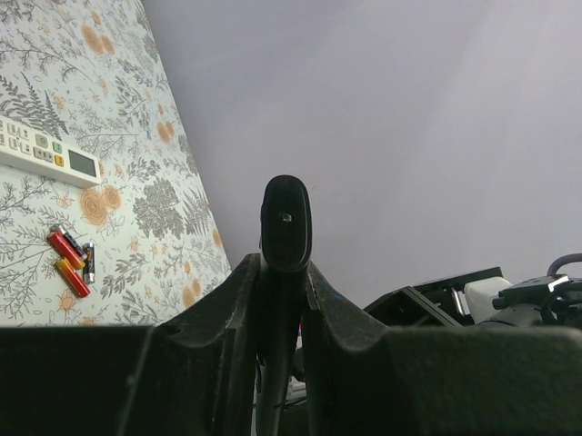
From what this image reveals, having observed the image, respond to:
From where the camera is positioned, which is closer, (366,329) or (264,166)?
(366,329)

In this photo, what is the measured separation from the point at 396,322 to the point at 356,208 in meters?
0.59

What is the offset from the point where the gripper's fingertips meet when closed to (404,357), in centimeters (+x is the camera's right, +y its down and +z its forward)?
(1.2, -0.6, -11.8)

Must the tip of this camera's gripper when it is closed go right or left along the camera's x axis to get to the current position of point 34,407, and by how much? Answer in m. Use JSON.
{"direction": "left", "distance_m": 0.019}

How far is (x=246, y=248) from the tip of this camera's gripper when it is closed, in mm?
682

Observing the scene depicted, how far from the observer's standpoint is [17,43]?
36.1cm

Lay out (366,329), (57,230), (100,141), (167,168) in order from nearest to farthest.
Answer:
(366,329)
(57,230)
(100,141)
(167,168)

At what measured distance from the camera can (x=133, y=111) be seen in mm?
559

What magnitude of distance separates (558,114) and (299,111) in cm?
51.8

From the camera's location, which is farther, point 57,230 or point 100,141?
point 100,141

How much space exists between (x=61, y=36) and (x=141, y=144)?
171 millimetres

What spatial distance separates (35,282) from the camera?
0.995 feet

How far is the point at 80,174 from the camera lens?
1.209 ft

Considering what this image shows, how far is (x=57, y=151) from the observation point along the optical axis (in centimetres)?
34.3

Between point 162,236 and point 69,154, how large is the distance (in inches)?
7.87

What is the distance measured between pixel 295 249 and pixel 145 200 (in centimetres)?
46.9

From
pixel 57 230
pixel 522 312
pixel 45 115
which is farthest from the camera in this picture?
pixel 45 115

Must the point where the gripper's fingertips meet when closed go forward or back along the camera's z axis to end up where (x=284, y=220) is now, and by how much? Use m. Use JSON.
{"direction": "back", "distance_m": 0.047}

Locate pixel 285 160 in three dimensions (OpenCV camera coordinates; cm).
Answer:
(0.5, -13.4, 78.7)

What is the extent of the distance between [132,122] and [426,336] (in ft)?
1.95

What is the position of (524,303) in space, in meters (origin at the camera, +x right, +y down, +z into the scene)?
(0.186, 0.064, 0.272)

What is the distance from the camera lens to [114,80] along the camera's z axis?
52.7 cm

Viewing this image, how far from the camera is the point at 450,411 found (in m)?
0.03

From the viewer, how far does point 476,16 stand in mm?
697

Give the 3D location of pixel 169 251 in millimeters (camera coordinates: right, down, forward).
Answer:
(-175, 46, 545)

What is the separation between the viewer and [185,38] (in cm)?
77.5

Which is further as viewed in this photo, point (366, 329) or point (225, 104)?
point (225, 104)
